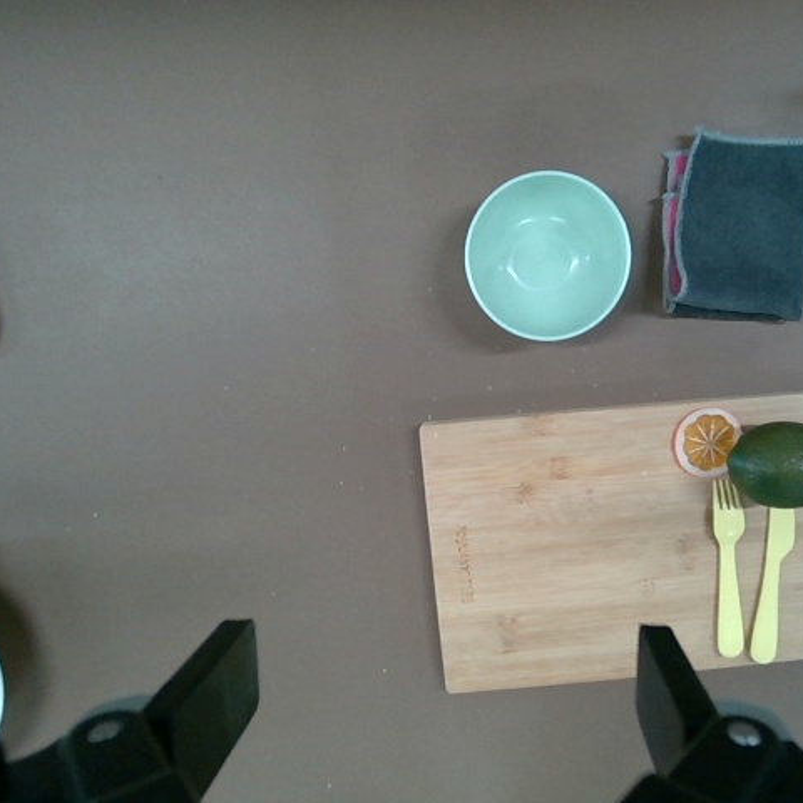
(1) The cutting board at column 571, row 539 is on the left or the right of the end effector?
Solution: Right.
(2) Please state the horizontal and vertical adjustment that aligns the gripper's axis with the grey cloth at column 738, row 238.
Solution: Right 202 millimetres / up 148 millimetres.
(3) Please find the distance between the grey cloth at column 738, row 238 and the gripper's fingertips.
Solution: About 434 millimetres.
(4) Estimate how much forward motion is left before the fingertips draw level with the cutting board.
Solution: About 365 millimetres.
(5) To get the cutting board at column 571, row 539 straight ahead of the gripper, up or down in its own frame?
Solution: Down.
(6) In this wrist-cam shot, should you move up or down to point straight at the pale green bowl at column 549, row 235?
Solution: Up.
